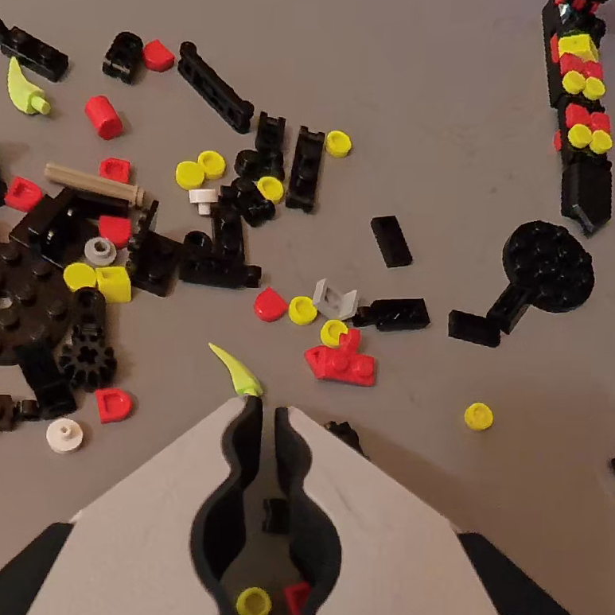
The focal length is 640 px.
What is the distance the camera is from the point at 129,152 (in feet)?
0.64

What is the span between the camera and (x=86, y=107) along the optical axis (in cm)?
19.1

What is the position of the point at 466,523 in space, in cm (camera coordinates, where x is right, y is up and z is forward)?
(4.3, -5.9, 16.8)

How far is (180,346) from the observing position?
0.553ft

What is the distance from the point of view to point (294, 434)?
0.12 metres

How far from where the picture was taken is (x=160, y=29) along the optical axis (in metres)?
0.22

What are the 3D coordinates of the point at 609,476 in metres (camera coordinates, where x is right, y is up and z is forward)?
(0.090, -0.052, 0.190)

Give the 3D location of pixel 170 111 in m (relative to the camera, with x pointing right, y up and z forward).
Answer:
(-0.041, 0.053, 0.207)

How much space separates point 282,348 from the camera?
0.584ft

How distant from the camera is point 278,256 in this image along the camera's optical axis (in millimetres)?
193

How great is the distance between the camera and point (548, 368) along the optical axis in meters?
0.20

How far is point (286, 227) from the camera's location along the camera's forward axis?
19.9 centimetres
